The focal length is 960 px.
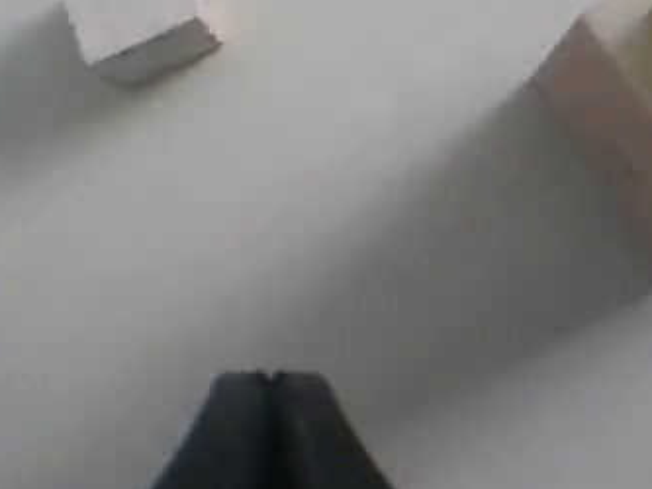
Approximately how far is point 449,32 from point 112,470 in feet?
0.608

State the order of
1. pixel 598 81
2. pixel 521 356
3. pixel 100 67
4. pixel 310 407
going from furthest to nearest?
pixel 521 356
pixel 100 67
pixel 598 81
pixel 310 407

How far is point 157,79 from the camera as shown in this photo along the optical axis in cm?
33.0

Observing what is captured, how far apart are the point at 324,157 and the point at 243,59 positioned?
1.74 inches

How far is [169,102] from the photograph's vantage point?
329 mm

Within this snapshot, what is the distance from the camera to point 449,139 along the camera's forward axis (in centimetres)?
32.2

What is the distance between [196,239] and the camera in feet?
1.073

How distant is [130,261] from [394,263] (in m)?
0.090

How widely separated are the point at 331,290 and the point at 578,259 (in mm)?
80

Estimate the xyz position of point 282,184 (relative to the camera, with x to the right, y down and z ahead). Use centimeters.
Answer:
(-1.5, -2.0, 32.6)

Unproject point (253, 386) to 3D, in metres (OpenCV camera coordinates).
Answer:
(-0.008, 0.016, 0.112)

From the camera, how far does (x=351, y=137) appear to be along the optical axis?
12.77 inches

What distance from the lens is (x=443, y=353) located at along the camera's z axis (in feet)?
1.052

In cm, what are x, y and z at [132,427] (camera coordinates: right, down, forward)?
(-6.5, 6.2, 32.6)

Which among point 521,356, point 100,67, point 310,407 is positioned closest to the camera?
point 310,407

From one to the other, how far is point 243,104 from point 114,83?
1.74 inches

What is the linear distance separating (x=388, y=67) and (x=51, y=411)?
0.537 feet

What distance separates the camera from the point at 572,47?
0.851 ft

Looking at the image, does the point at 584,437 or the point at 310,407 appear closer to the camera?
the point at 310,407

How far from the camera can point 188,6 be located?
28.8 cm

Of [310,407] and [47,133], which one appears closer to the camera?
[310,407]

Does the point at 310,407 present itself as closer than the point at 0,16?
Yes

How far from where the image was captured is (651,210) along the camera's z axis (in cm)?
28.8
